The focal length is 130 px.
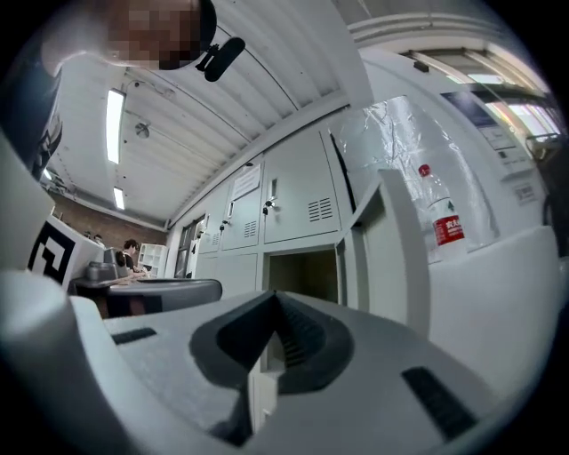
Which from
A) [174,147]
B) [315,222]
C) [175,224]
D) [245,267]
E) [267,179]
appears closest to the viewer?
[315,222]

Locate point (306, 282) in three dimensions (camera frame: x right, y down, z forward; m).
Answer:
(0.144, 0.298, 0.671)

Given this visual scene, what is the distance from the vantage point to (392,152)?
33.5cm

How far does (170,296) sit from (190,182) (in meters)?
2.852

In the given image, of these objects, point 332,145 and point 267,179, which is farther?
point 267,179

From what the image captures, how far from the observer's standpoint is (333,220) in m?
0.334

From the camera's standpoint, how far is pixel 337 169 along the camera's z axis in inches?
14.43

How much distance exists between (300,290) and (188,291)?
0.593 metres

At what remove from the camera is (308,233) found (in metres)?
0.370

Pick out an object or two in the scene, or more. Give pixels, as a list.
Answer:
- door (396, 250)

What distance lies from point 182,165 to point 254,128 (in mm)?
1389

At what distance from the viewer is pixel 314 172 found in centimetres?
41.6

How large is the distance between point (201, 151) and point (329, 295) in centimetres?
224.0

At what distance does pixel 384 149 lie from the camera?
354 millimetres

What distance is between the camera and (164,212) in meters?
3.322

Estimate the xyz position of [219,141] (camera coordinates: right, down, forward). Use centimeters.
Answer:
(-80.0, -112.6, 153.6)

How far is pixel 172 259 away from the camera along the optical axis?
3.222 m

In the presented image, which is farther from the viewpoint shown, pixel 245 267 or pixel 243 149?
pixel 243 149
